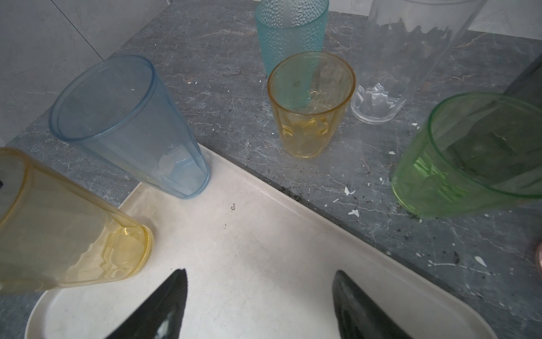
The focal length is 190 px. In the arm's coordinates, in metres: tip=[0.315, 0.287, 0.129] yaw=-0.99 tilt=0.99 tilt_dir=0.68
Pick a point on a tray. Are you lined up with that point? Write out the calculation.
Tray: pixel (260, 253)
Spot straight below the gripper: (274, 280)
Error right in the picture ≈ -0.014 m
Error up in the picture ≈ 0.025 m
Picture right, in the arm's axes = (cos(yaw), sin(yaw)) = (cos(-0.99), sin(-0.99)) = (0.549, -0.836)
Picture up, in the arm's axes = (-sin(yaw), cos(yaw)) = (0.836, 0.549)
Move = error right · picture right + error up · picture up = -0.014 · (0.549, -0.836) + 0.025 · (0.836, 0.549) = (0.013, 0.025) m
Goal = tip + move = (0.315, 0.287) + (0.013, 0.025) = (0.328, 0.312) m
Distance to move = √(0.013² + 0.025²) = 0.028 m
Lined up (within 0.02 m)? 0.028 ≥ 0.02, so no
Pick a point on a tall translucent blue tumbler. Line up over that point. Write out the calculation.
Tall translucent blue tumbler: pixel (127, 117)
Spot straight below the gripper: (274, 280)
Error right in the picture ≈ -0.081 m
Error up in the picture ≈ 0.088 m
Picture right, in the arm's axes = (cos(yaw), sin(yaw)) = (cos(-0.99), sin(-0.99)) = (0.549, -0.836)
Picture up, in the arm's axes = (-sin(yaw), cos(yaw)) = (0.836, 0.549)
Move = error right · picture right + error up · picture up = -0.081 · (0.549, -0.836) + 0.088 · (0.836, 0.549) = (0.029, 0.116) m
Goal = tip + move = (0.315, 0.287) + (0.029, 0.116) = (0.344, 0.403) m
Distance to move = √(0.029² + 0.116²) = 0.120 m
Lined up before moving (within 0.02 m)? 0.120 ≥ 0.02, so no
